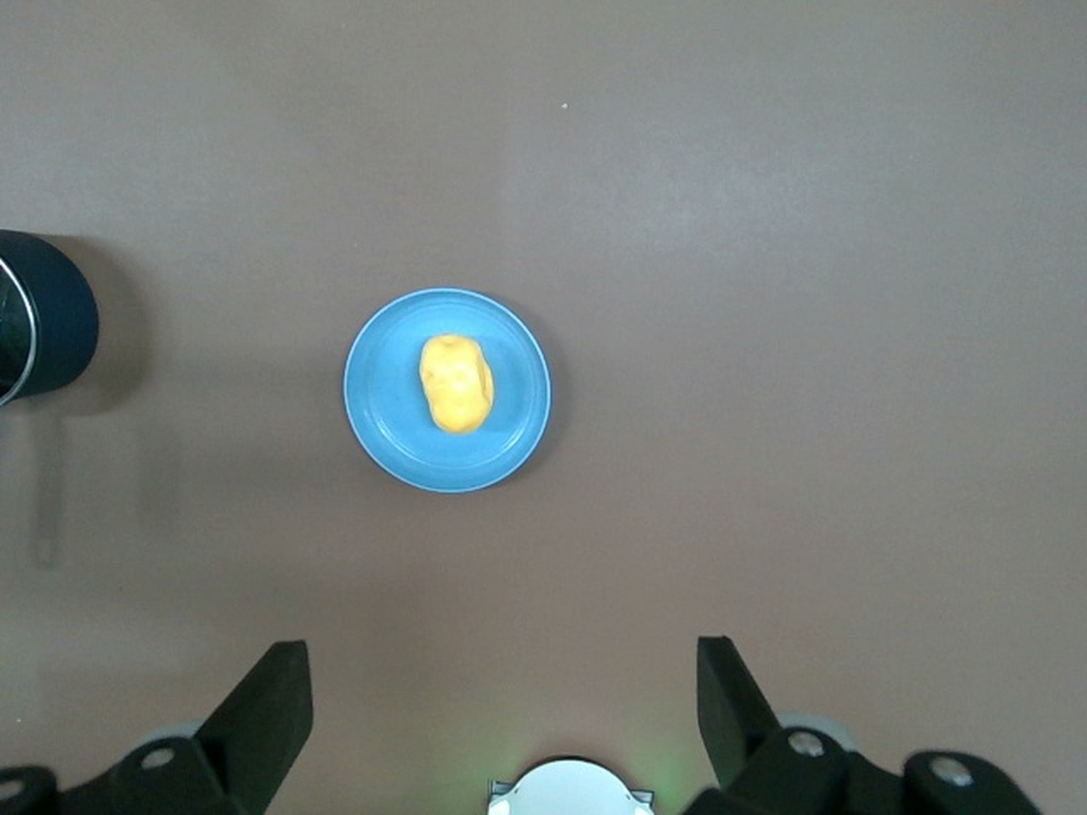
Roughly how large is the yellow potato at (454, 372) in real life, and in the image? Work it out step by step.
Actual size ≈ 9.0 cm
Opposite edges: (444, 335), (471, 430)
Apparent size = √((471 - 444)² + (430 - 335)²) = 99 px
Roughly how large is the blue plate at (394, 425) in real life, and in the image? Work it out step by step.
Actual size ≈ 19.7 cm
Opposite edges: (345, 390), (549, 390)
Apparent size = 549 - 345 = 204 px
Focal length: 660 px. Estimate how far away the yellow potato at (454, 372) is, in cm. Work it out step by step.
Distance from the camera = focal length × actual size / apparent size = 660 × 9.0 / 99 = 60.0 cm
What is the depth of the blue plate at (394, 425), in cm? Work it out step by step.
Distance from the camera = focal length × actual size / apparent size = 660 × 19.7 / 204 = 63.7 cm
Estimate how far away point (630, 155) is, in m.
0.594
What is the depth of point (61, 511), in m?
0.698
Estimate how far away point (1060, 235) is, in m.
0.590
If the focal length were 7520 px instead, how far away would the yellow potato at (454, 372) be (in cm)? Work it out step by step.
Distance from the camera = focal length × actual size / apparent size = 7520 × 9.0 / 99 = 683.6 cm
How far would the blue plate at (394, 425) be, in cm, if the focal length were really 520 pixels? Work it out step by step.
Distance from the camera = focal length × actual size / apparent size = 520 × 19.7 / 204 = 50.2 cm
